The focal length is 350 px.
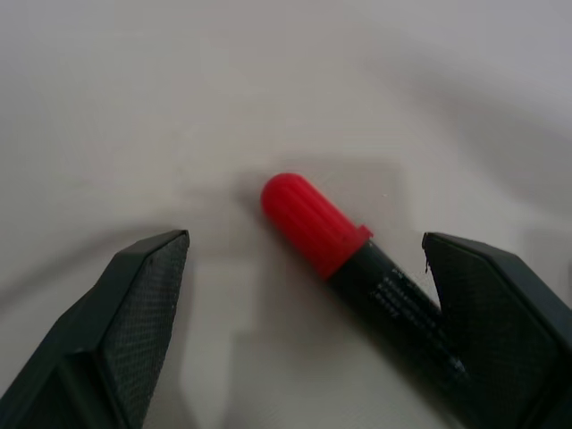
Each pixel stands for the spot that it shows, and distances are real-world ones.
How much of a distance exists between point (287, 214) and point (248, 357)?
0.131ft

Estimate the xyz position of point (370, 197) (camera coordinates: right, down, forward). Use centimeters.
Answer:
(2.7, -0.6, 11.4)

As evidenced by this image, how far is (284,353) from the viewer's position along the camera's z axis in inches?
3.74

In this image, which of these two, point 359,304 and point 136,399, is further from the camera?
point 359,304

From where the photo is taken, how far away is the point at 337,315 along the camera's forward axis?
102mm

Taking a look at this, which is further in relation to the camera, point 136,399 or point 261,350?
point 261,350

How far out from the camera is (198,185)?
0.362ft

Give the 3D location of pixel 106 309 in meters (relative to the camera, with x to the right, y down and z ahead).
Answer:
(-0.031, 0.016, 0.061)

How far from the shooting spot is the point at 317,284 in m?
0.10

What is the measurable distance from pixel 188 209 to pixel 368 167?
0.197ft

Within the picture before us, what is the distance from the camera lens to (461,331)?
0.08m

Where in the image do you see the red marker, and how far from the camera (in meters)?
(344, 255), 0.095 meters

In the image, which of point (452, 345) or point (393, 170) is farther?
point (393, 170)

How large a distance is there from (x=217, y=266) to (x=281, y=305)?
0.85 inches

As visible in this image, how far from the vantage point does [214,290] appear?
0.326 ft

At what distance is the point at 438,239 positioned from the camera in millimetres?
90

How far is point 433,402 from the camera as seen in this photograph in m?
0.10
